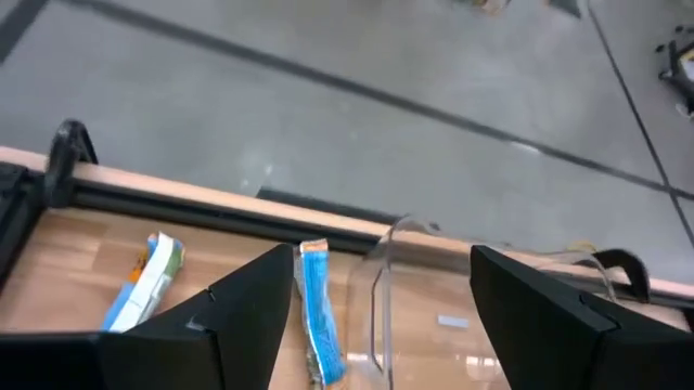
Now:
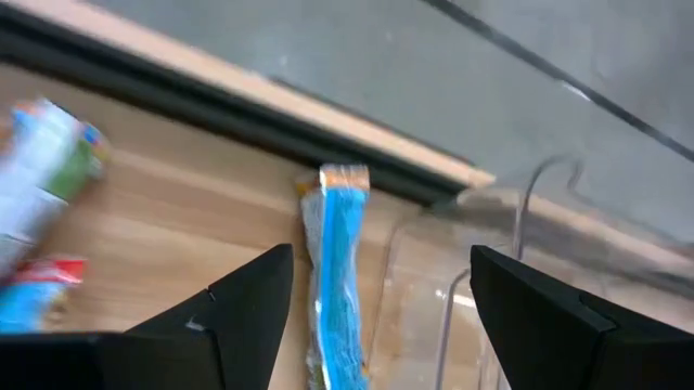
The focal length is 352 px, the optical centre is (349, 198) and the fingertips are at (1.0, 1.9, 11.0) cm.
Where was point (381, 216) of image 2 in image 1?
[341, 266]
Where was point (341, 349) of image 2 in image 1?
[324, 343]
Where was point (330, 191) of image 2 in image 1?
[305, 254]
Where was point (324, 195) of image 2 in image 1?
[302, 257]
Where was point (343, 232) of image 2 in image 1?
[316, 275]
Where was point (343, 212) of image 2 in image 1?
[315, 265]
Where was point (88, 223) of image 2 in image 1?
[177, 290]
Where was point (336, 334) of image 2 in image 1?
[321, 335]
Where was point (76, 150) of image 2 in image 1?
[173, 254]
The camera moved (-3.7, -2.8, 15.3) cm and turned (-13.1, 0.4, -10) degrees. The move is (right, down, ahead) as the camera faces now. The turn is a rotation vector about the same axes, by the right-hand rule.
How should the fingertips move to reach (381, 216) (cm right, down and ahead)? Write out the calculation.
In image 1: (341, 266)
Lens distortion: small
Without the rotation = (341, 266) rotated by (13.1, -0.4, 10) degrees = (334, 183)
Parallax in x = 334 - 381 = -47 px
Pixels from centre = 334 - 349 = -15 px
Depth = (focal length * move right - pixels from centre * move ahead) / parallax = (352 * (-3.7) - (-15) * 15.3) / (-47) = (-1302.4 - (-229.5)) / (-47) = -1072.9 / (-47) = 22.8 cm
Right of the camera = (x - centre x) * depth / focal length = (381 - 349) * 22.8 / 352 = 2.1 cm
Down from the camera = (y - centre y) * depth / focal length = (216 - 198) * 22.8 / 352 = 1.2 cm
Offset = (right, down, depth) - fingertips = (2.1, 1.2, 22.8) - (1.0, 1.9, 11.0) = (1.1, -0.7, 11.8) cm
Between the fingers? no
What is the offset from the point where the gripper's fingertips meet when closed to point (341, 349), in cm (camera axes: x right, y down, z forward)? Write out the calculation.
In image 1: (324, 343)
Lens distortion: small
Without the rotation = (324, 343) rotated by (13.1, -0.4, 10) degrees = (307, 250)
Parallax in y = 250 - 349 = -99 px
Pixels from centre = 250 - 198 = 52 px
Depth = (focal length * move down - pixels from centre * move ahead) / parallax = (352 * (-2.8) - 52 * 15.3) / (-99) = (-985.6 - 795.6) / (-99) = -1781.2 / (-99) = 18.0 cm
Right of the camera = (x - centre x) * depth / focal length = (341 - 349) * 18.0 / 352 = -0.4 cm
Down from the camera = (y - centre y) * depth / focal length = (349 - 198) * 18.0 / 352 = 7.7 cm
Offset = (right, down, depth) - fingertips = (-0.4, 7.7, 18.0) - (1.0, 1.9, 11.0) = (-1.4, 5.8, 7.0) cm
Between the fingers? no
